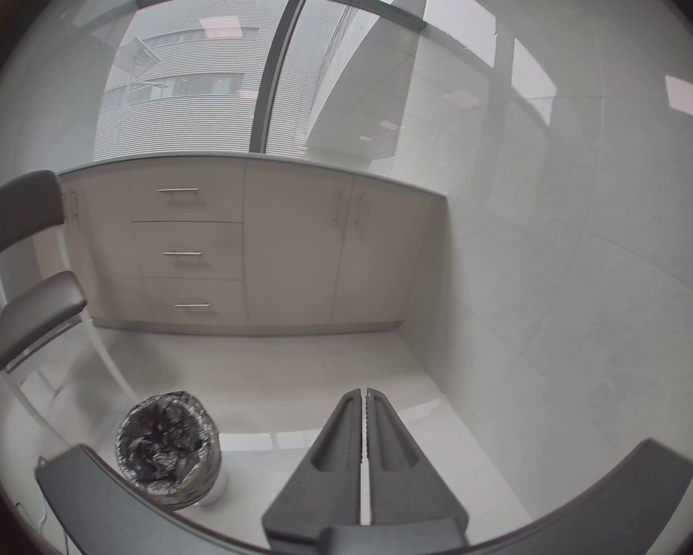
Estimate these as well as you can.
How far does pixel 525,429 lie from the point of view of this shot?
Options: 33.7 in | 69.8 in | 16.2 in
16.2 in
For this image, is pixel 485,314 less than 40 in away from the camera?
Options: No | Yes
Yes
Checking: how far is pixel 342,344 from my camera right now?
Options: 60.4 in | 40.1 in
40.1 in
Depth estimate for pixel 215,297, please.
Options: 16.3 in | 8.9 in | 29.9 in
29.9 in
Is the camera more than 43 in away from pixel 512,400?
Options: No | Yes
No
